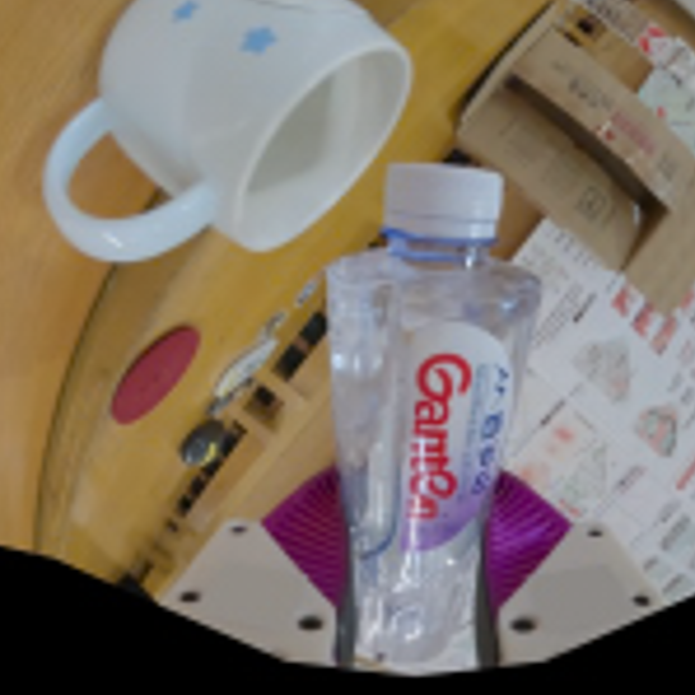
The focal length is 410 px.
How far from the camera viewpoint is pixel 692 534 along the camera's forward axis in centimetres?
65.3

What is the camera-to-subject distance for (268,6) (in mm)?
78

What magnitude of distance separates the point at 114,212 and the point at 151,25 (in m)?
0.119

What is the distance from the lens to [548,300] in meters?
0.621

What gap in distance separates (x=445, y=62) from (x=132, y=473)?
1.545ft

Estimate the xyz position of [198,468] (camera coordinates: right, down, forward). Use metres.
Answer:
(-0.299, 0.240, 0.740)

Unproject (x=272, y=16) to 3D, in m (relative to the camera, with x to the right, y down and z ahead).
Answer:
(-0.024, -0.083, 0.077)

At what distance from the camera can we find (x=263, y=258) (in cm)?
29.1

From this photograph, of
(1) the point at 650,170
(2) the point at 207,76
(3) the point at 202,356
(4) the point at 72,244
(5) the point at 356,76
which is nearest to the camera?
(2) the point at 207,76

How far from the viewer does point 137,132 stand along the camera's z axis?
3.89 inches

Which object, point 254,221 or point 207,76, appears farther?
point 254,221

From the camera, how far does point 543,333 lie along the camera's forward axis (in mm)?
633

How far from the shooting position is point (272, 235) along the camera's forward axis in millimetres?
135

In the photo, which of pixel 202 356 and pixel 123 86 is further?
pixel 202 356

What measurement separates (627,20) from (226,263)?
0.637 m

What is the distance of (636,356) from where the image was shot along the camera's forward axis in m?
0.614

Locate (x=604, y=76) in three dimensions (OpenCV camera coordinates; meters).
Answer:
(0.330, -0.360, 0.373)

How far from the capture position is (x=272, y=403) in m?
0.740

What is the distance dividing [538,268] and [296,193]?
581 mm

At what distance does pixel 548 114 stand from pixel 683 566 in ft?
3.729

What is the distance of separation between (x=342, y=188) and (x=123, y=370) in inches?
6.65

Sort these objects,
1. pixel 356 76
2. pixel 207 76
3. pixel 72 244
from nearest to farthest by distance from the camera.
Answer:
1. pixel 207 76
2. pixel 356 76
3. pixel 72 244
